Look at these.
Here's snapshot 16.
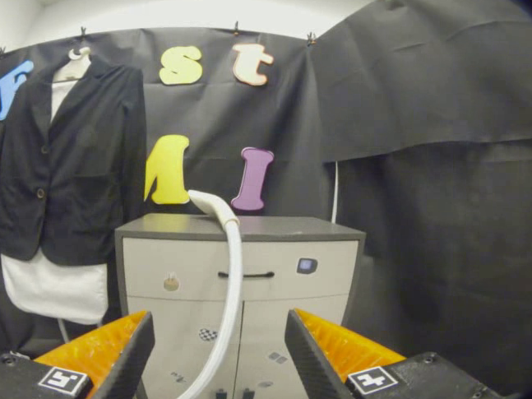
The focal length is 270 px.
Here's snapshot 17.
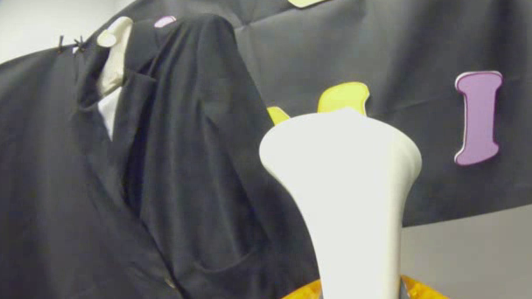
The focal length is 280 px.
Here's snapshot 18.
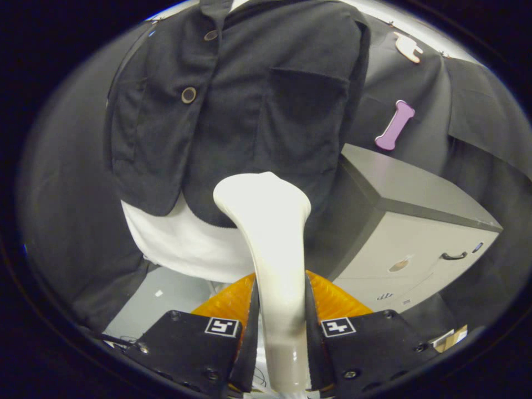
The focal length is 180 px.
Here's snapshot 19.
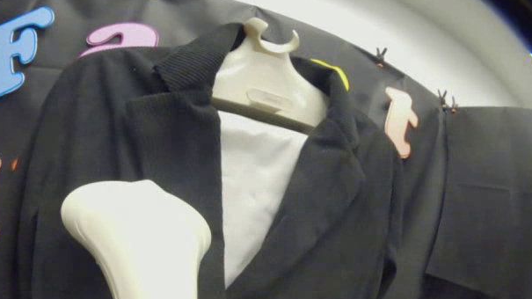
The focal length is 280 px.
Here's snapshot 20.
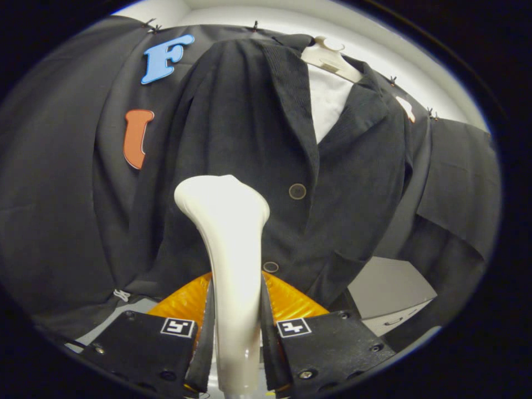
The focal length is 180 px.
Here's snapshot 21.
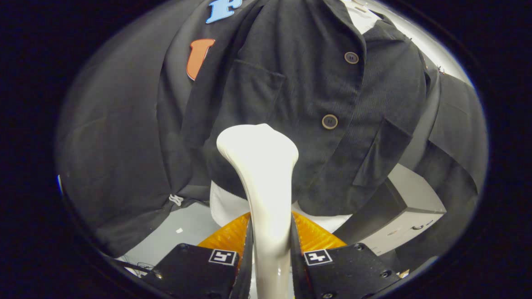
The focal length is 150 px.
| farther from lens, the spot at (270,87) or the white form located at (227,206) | the white form located at (227,206) |
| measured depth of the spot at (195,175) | 1.038 m |
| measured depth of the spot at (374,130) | 0.172 m |
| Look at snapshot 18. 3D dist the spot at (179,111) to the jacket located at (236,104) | 0.073 m |
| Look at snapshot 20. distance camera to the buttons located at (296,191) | 0.212 m |
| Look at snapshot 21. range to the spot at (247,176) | 0.133 m |
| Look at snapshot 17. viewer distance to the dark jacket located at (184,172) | 0.376 m |
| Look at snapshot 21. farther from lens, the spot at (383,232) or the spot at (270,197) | the spot at (383,232) |
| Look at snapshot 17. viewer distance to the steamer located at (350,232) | 0.118 m |
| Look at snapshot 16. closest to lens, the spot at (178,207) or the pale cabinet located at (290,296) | the pale cabinet located at (290,296) |
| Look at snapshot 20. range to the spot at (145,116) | 0.542 m |
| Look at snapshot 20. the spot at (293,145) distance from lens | 0.199 m |
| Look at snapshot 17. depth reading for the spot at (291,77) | 0.755 m |
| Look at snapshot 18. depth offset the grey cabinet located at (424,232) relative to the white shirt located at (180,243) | -0.116 m |
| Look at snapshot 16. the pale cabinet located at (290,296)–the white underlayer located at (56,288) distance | 0.565 m |
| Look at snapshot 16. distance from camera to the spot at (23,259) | 0.427 m |
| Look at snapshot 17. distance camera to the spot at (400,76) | 0.646 m |
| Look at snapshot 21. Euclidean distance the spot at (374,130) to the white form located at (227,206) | 0.305 m |
